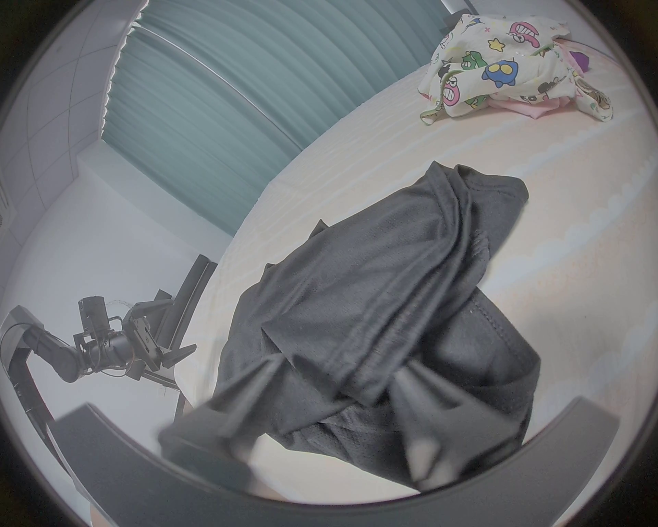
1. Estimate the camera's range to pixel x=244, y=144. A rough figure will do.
135 cm
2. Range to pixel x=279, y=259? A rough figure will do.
31 cm
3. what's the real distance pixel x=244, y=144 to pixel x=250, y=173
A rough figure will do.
30 cm
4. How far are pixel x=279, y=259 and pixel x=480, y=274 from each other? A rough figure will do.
29 cm
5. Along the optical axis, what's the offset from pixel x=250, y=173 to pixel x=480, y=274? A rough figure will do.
-152 cm
